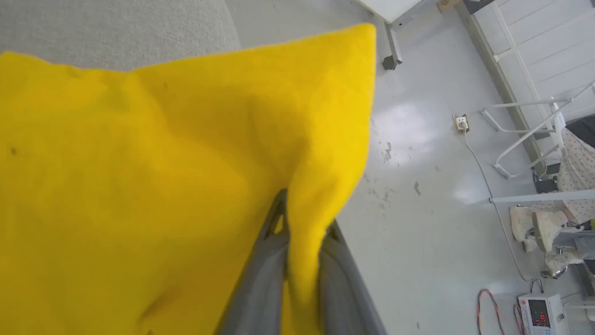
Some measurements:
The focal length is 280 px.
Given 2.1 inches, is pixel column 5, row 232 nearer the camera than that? No
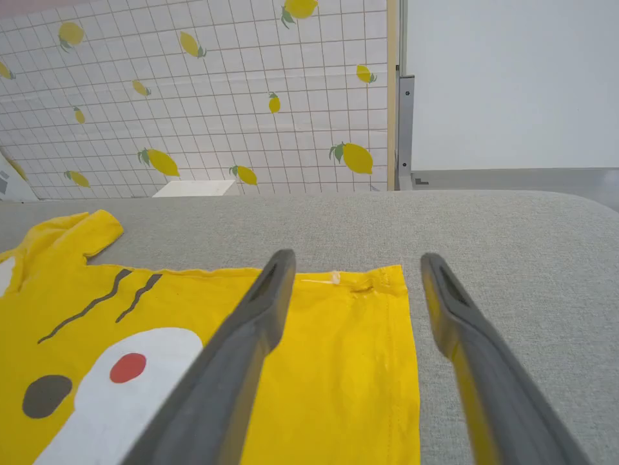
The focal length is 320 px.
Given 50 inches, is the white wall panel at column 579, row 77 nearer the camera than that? Yes
